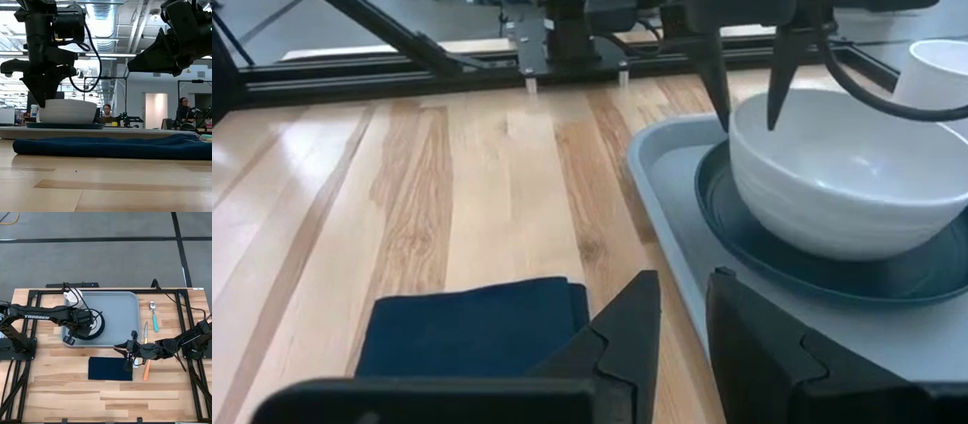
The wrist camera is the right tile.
What's the vertical misalignment between the gripper heading and the white cup seen at (967, 73), seen in the wrist cam?
(A) up 1.2 inches (B) down 1.2 inches
Answer:
(A)
How far forward along the approach axis does the dark plate seen at (953, 256) sit relative to the gripper's fingertips?
(A) 6.7 inches (B) 3.2 inches (C) 1.5 inches
Answer:
(A)
Suppose you drive the end effector forward by 20 inches. Would you still come up short of the white cup seen at (967, 73)?
(A) Yes (B) No
Answer:
(B)
